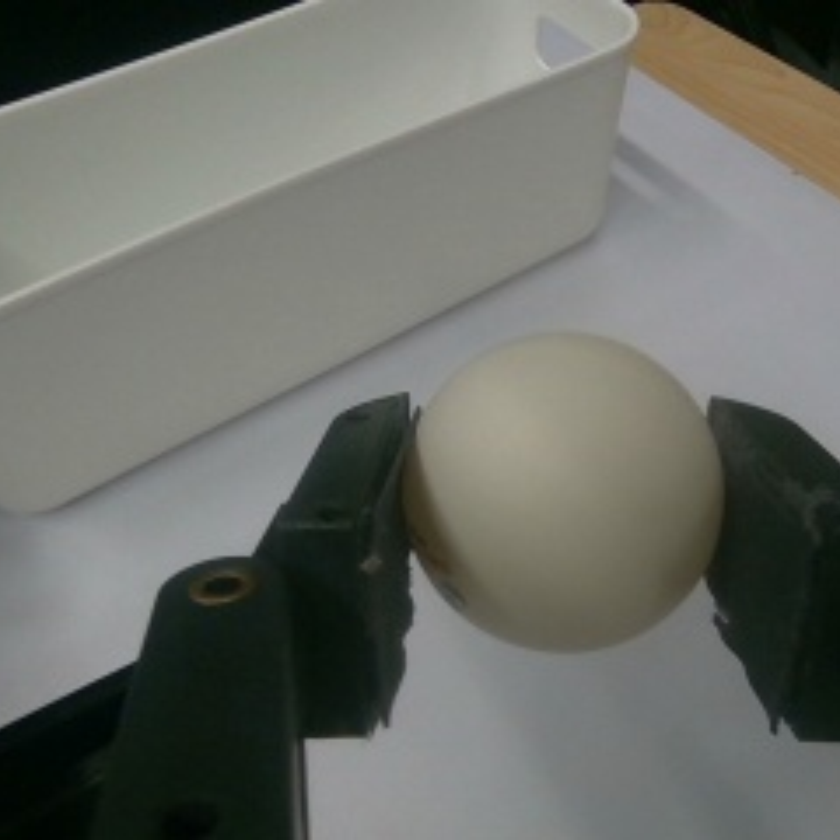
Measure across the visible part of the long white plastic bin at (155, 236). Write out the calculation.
True size: about 12.6 cm
Edges: (164, 54), (278, 389)
Size in the image = sqrt((278 - 164)^2 + (389 - 54)^2) = 354 px
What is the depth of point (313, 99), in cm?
31.3
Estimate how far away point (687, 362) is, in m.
0.299
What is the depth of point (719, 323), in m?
0.309
